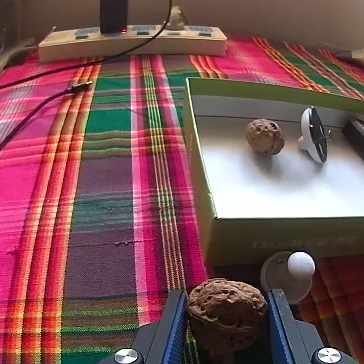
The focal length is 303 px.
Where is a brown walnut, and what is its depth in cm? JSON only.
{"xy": [226, 313], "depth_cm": 10.3}
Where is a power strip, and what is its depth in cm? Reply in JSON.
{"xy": [132, 41], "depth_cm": 31.7}
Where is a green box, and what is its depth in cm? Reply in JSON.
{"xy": [322, 234], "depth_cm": 14.1}
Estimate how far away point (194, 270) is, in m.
0.146
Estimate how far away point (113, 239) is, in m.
0.150
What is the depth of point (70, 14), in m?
0.385
